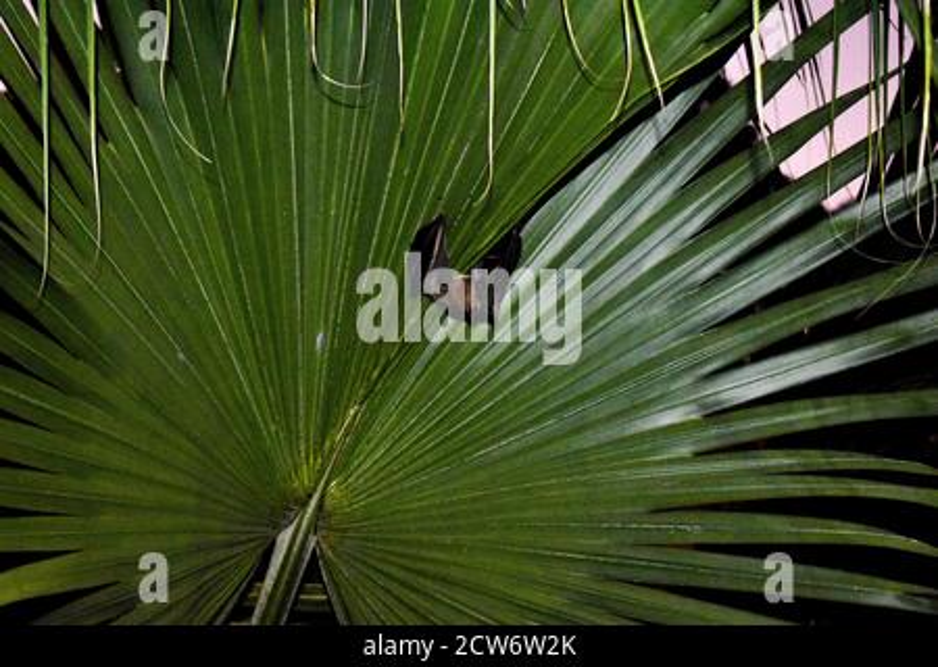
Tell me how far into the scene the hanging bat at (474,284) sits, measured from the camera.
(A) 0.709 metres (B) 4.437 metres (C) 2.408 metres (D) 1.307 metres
D

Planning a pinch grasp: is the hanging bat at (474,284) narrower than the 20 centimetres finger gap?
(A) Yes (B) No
A

